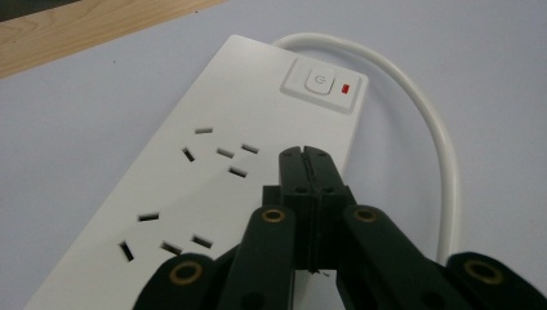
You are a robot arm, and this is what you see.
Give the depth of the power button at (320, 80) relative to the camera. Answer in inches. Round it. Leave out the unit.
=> 6
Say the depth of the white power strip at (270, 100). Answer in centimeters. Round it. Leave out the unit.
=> 14
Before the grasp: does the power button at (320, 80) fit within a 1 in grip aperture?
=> Yes.
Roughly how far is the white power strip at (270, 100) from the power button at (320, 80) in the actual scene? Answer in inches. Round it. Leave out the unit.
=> 1
